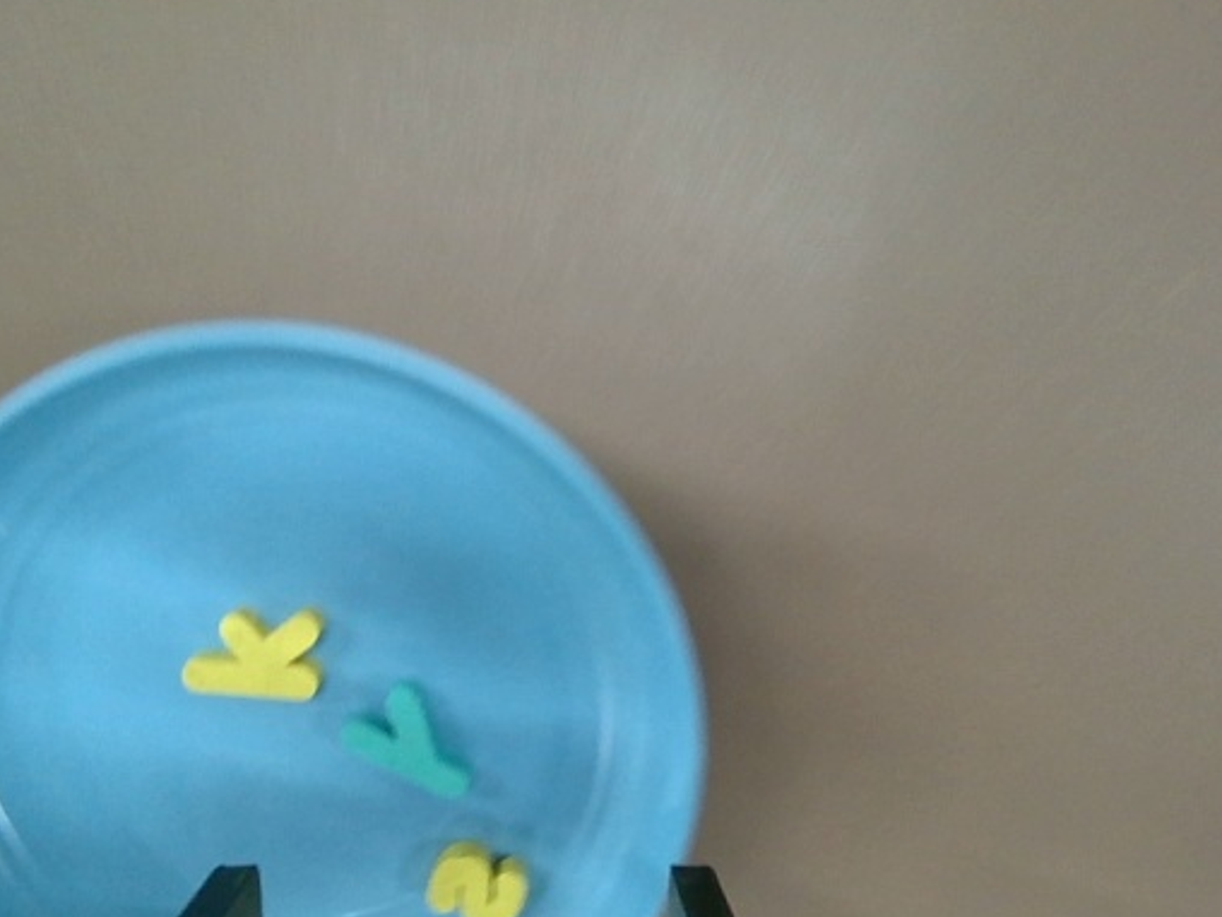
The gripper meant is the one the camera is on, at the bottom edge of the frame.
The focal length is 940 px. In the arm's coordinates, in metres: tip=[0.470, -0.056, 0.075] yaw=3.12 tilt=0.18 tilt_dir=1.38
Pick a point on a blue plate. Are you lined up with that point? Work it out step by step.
Blue plate: pixel (34, 566)
Where the gripper would land: (490, 719)
Error right in the picture ≈ -0.110 m
Error up in the picture ≈ 0.042 m
Picture right, in the arm's axes = (cos(yaw), sin(yaw)) = (cos(3.12), sin(3.12)) = (-1.000, 0.022)
Picture up, in the arm's axes = (-sin(yaw), cos(yaw)) = (-0.022, -1.000)
Move = error right × picture right + error up × picture up = -0.110 × (-1.000, 0.022) + 0.042 × (-0.022, -1.000) = (0.109, -0.044) m
New position = tip + move = (0.470, -0.056) + (0.109, -0.044) = (0.579, -0.100) m
Distance to move = √(0.109² + (-0.044)²) = 0.118 m
Lined up (within 0.02 m)? 0.118 ≥ 0.02, so no
